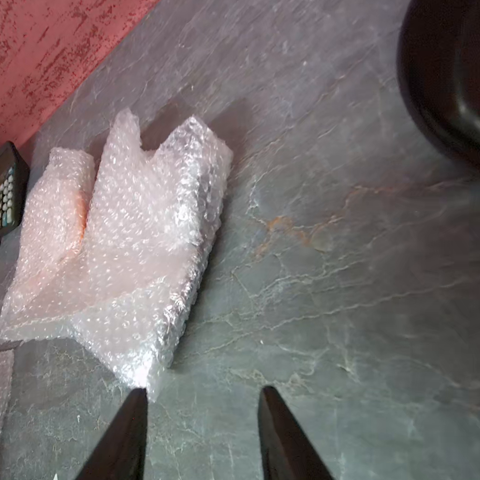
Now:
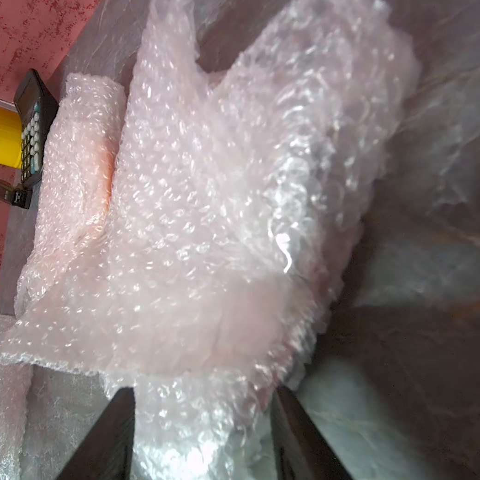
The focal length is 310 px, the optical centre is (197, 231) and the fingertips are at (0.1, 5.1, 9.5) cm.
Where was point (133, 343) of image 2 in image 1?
[108, 291]
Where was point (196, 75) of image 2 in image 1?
[140, 153]
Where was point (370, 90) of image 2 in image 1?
[210, 161]
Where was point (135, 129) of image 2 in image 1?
[105, 182]
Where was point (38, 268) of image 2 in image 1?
[22, 290]
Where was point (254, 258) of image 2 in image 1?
[171, 239]
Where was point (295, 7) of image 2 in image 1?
[180, 129]
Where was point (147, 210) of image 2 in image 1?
[113, 228]
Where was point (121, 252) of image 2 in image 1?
[96, 256]
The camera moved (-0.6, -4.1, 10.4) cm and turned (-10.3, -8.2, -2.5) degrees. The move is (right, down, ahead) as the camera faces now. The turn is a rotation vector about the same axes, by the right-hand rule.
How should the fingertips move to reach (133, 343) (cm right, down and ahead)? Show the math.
In image 1: (108, 291)
Lens distortion: small
With the camera's turn undone = (108, 291) rotated by (10.3, 8.2, 2.5) degrees = (154, 231)
Parallax in y = 231 - 343 = -112 px
Pixels from centre = 231 - 231 = 0 px
Depth = (focal length * move down - pixels from centre * move ahead) / parallax = (310 * (-4.1) - 0 * 10.4) / (-112) = (-1271 - 0) / (-112) = -1271 / (-112) = 11.3 cm
Right of the camera ~ -2.3 cm
Down from the camera ~ 3.8 cm
Offset = (right, down, depth) - fingertips = (-2.3, 3.8, 11.3) - (0.1, 5.1, 9.5) = (-2.4, -1.3, 1.8) cm
Would the fingertips close on that exact spot? no
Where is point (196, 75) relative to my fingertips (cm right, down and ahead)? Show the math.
In image 1: (140, 153)
Lens distortion: small, but non-square pixels can throw off triangulation
Depth by eye ~ 11.4 cm
Right of the camera ~ 0.0 cm
Down from the camera ~ -5.4 cm
Offset = (right, down, depth) - fingertips = (0.0, -5.4, 11.4) - (0.1, 5.1, 9.5) = (-0.1, -10.5, 1.9) cm
Would the fingertips close on that exact spot? no
